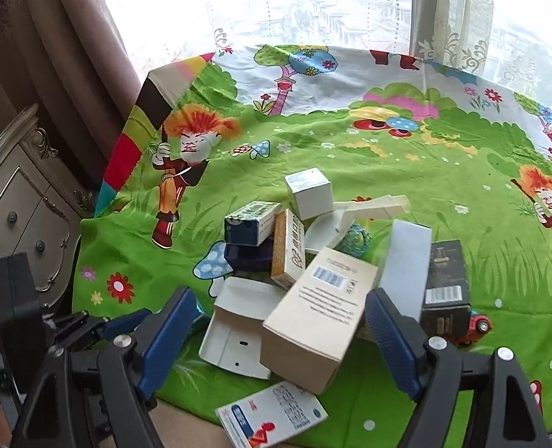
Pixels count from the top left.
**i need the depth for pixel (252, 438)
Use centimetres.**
The depth is 13.0 centimetres.

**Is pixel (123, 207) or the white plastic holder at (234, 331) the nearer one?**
It's the white plastic holder at (234, 331).

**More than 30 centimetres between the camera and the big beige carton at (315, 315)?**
No.

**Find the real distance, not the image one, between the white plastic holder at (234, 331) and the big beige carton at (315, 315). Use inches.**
About 4.0 inches, straight-line.

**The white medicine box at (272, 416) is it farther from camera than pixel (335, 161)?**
No.

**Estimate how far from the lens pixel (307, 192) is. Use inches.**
Estimated at 10.0 inches.

